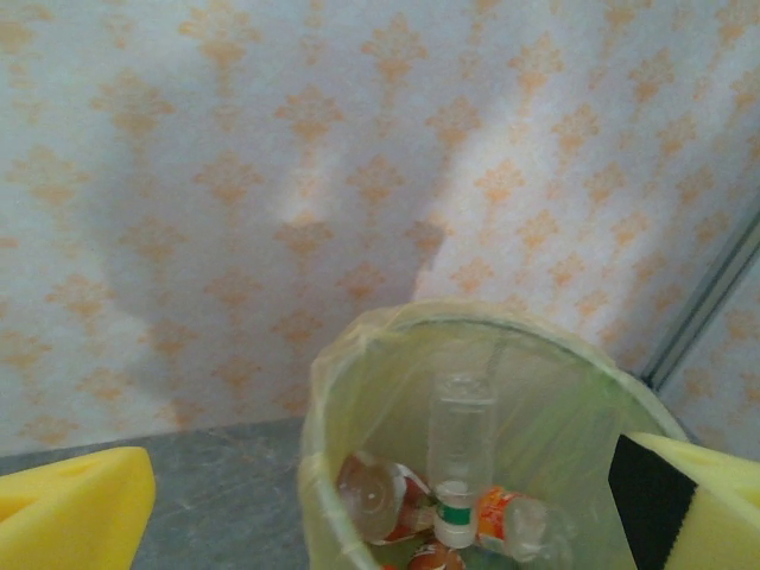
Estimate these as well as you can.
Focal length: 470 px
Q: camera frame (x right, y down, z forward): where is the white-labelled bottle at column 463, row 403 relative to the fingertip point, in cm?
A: (7.4, 6.4, 29.9)
